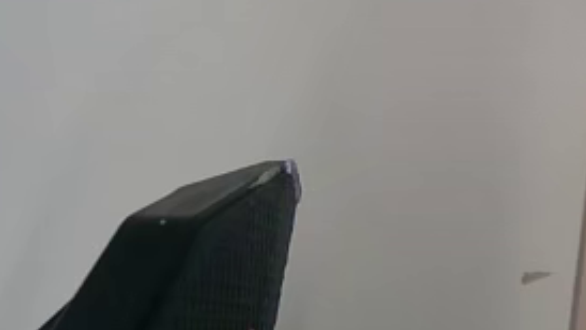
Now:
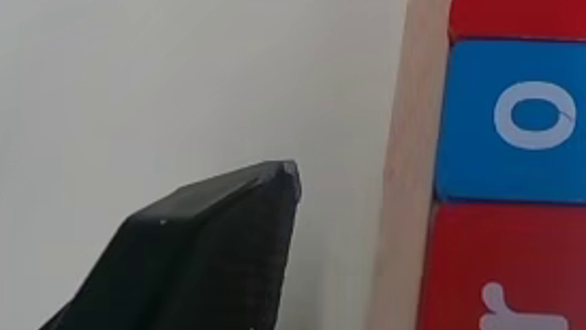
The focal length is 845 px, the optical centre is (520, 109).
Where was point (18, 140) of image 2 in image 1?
out of view
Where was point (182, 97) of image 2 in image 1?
out of view
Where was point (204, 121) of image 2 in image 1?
out of view
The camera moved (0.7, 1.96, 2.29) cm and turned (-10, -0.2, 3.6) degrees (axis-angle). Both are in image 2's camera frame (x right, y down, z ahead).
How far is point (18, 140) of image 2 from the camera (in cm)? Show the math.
Same point in image 1: out of view, so can't triangulate
Estimated depth: about 14.9 cm
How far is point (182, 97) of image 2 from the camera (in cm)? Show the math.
Same point in image 1: out of view, so can't triangulate
Estimated depth: about 15.0 cm
